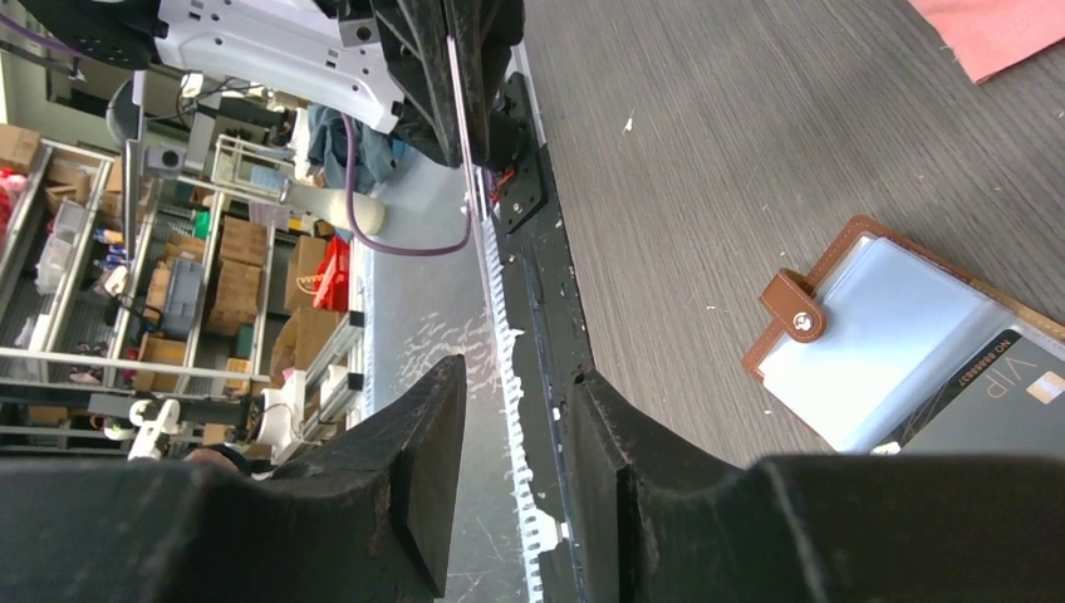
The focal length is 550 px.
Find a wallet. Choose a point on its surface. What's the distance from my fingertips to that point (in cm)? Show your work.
Where the fingertips would meet: at (515, 374), depth ≈ 14.9 cm
Wallet: at (886, 319), depth ≈ 25.8 cm
Forward = object depth - fingertip depth = 25.8 - 14.9 = 10.9 cm
Right of the fingertips ≈ 17.5 cm
Down from the fingertips ≈ -1.2 cm
Total distance = √(forward² + right² + down²) = √(10.9² + 17.5² + (-1.2)²) = 20.7 cm
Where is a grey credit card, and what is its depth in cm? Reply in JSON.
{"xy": [1000, 417], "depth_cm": 21.7}
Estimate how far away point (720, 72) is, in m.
0.39
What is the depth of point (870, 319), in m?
0.26
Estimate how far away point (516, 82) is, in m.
0.63
